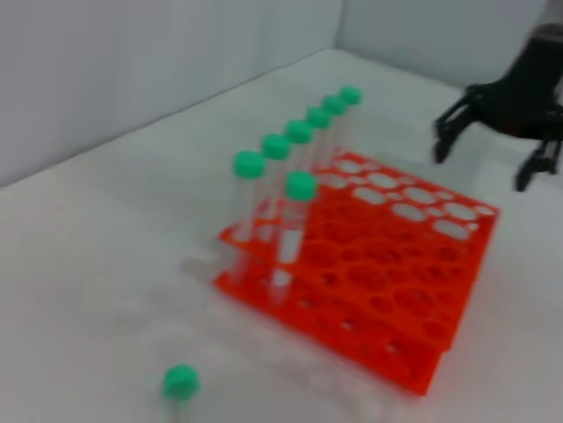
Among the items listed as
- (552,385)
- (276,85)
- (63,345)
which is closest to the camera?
(63,345)

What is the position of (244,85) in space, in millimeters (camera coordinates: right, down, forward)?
(-43, -178, 741)

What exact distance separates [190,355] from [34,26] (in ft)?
0.927

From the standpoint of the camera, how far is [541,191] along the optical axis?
646mm

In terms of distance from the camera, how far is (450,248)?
433 millimetres

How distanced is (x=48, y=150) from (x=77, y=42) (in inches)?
3.93

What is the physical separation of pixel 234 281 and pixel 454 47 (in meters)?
0.661

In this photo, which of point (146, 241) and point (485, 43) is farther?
point (485, 43)

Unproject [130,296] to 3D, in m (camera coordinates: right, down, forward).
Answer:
(-0.103, 0.059, 0.384)

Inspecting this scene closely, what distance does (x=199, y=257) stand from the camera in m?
0.432

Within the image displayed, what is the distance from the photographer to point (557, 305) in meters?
0.472

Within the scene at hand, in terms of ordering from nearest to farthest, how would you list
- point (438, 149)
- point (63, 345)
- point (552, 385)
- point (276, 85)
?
point (63, 345) → point (552, 385) → point (438, 149) → point (276, 85)

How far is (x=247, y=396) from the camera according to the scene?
0.336 meters

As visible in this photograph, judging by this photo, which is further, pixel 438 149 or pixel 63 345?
pixel 438 149

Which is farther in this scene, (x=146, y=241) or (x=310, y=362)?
(x=146, y=241)

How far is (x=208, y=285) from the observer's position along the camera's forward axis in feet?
1.339

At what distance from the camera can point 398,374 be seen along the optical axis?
1.193 ft

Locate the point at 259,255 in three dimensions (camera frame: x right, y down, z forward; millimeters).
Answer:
(-11, 29, 370)

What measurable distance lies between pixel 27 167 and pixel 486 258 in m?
0.429

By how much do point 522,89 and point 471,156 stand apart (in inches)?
8.76

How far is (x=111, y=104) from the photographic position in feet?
1.754

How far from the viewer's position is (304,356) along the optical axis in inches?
14.56

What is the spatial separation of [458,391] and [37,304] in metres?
0.292
